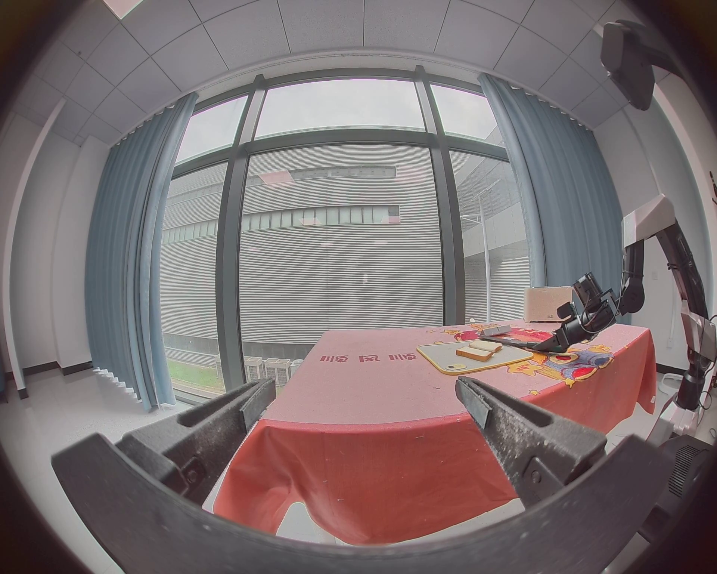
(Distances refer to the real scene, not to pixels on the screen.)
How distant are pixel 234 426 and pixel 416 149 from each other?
1.589 m

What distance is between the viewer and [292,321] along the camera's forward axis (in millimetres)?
1185

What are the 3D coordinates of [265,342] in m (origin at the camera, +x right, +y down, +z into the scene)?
(-0.607, 0.374, 1.185)

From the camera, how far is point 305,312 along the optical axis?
1185mm

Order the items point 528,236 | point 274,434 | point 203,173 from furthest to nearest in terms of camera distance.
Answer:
1. point 203,173
2. point 528,236
3. point 274,434

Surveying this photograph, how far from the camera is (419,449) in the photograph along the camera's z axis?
0.644 ft

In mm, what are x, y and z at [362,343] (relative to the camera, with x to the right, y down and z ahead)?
(11, 181, 600)

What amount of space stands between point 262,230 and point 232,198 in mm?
297

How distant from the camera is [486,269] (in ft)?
3.827

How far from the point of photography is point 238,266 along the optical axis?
1182 mm

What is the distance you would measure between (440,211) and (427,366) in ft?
3.544

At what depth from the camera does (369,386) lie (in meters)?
0.320

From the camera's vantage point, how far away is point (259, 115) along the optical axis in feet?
3.842

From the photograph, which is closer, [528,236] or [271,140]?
[528,236]

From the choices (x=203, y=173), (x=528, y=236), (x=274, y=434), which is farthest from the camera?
(x=203, y=173)

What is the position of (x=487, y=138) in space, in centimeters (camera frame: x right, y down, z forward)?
(104.8, -119.5, 116.5)

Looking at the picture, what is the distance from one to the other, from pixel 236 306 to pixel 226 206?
0.647m

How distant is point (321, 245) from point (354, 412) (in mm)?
1057

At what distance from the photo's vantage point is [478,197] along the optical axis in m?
1.168

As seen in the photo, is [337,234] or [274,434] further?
[337,234]

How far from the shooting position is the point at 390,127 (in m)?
1.182

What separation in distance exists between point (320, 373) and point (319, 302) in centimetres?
83.0
